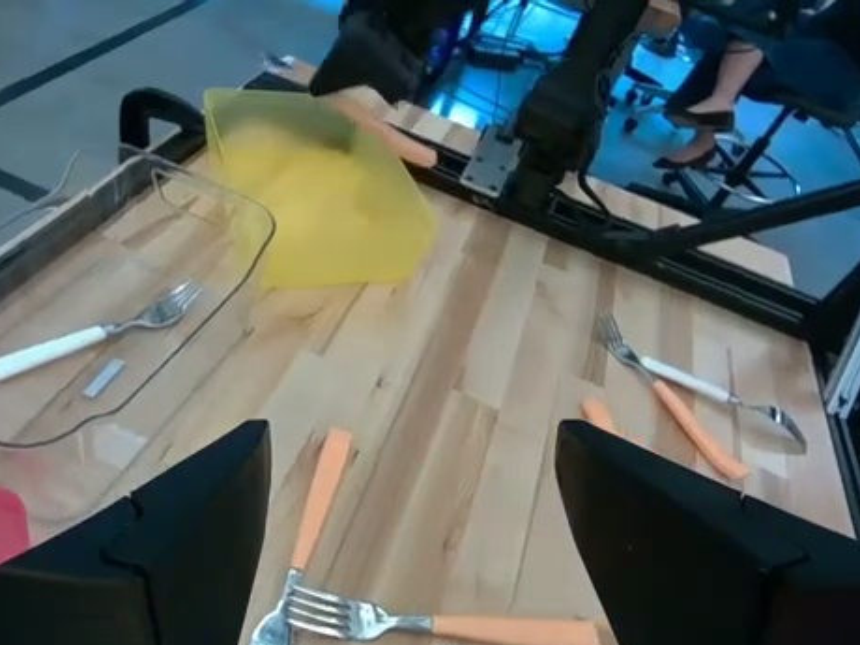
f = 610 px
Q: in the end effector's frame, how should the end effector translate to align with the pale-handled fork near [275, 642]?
Left: 0.060 m and down: 0.230 m.
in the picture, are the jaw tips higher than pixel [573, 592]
Yes.
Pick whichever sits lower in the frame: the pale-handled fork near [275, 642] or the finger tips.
The pale-handled fork near [275, 642].
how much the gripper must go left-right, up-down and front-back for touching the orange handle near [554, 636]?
Right: 0.113 m, down: 0.252 m and forward: 0.201 m.
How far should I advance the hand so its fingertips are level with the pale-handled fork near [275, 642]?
0.176 m.
